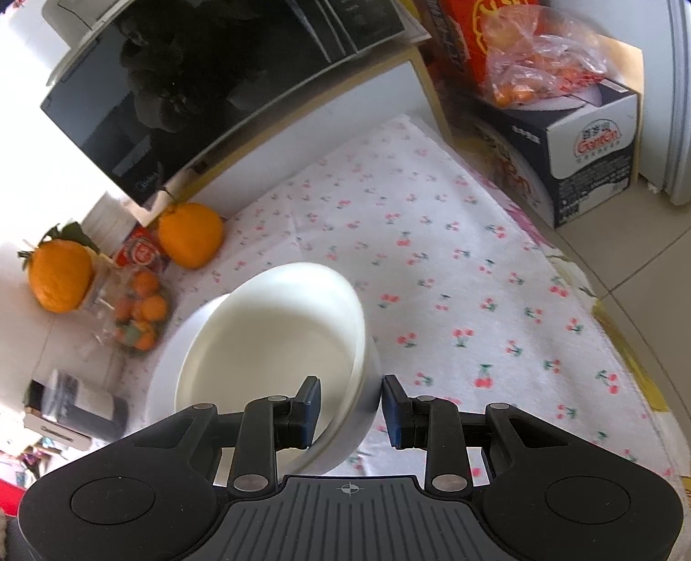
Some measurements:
Camera-to-spot at pixel <417, 433> range? (in centimetres)
Answer:
approx. 9cm
Camera-to-spot at pixel <614, 181> range? (in centimetres)
Answer:
approx. 51cm
Camera-to-inner cream bowl located at <268, 339> range? (in centimetres)
Answer:
approx. 17cm
Camera-to-outer white bowl located at <355, 439> range? (in centimetres)
Answer:
approx. 11cm
Camera-to-spot at pixel <259, 440> range? (in centimetres)
Answer:
approx. 7cm
